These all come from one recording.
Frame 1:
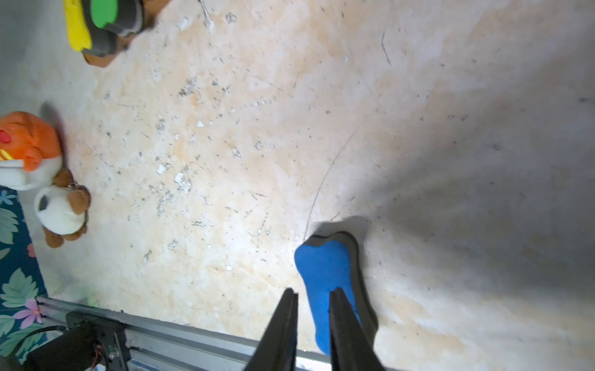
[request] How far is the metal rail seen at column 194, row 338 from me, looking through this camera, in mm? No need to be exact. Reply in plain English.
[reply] Approximately 233 mm.
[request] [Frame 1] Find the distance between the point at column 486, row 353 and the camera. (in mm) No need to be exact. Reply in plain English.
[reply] It's roughly 113 mm from the lens.
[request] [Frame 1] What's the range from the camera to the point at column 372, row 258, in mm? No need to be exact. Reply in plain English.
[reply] The camera is 132 mm from the point at column 372, row 258.
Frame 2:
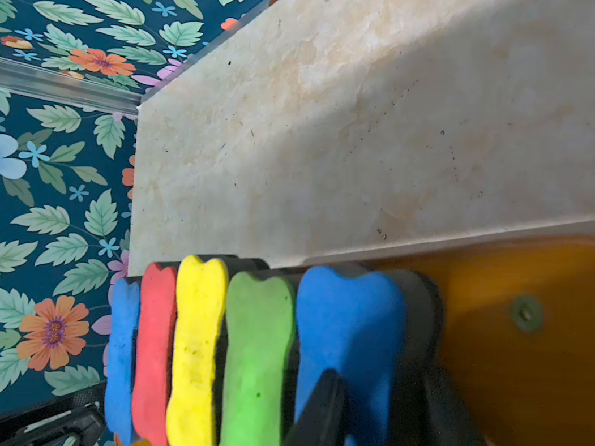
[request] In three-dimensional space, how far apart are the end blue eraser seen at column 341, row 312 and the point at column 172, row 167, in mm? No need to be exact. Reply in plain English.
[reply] Looks like 566 mm.
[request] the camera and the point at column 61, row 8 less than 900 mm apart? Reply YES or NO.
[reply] YES
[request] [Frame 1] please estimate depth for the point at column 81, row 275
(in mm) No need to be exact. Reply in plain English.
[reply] Depth: 361 mm.
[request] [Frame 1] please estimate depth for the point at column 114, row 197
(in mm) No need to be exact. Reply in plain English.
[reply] It's roughly 267 mm from the lens.
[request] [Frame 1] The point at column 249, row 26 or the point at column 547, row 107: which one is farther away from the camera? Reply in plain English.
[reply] The point at column 249, row 26 is deeper.
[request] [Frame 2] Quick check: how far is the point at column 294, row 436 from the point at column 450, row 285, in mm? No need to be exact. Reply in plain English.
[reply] Best guess: 51 mm.
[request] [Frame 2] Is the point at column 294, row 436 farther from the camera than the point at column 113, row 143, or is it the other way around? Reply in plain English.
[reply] The point at column 113, row 143, I'd say.
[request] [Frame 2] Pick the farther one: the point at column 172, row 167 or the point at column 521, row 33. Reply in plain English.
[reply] The point at column 172, row 167 is farther.
